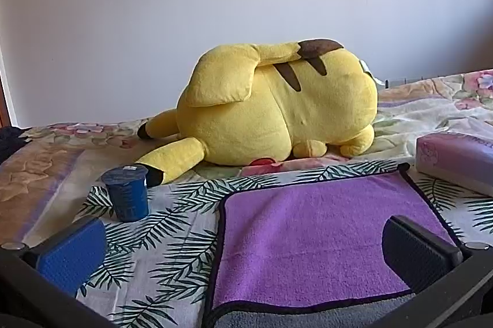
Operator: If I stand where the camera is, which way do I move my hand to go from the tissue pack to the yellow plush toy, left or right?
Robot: left
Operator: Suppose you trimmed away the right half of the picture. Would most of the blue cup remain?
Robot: yes
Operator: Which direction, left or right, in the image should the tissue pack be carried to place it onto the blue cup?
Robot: left
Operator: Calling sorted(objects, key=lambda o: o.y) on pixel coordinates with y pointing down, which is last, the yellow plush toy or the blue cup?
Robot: the blue cup
